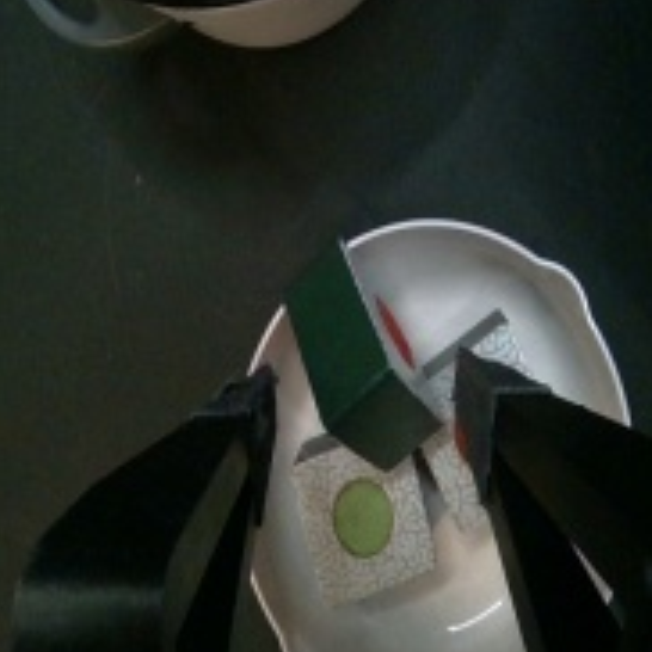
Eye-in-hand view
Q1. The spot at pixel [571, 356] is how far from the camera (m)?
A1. 0.162 m

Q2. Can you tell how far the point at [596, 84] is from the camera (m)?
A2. 0.166 m

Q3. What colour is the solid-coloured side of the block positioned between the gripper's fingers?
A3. dark green

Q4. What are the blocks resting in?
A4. a white bowl

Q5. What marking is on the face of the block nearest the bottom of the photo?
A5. a green circle

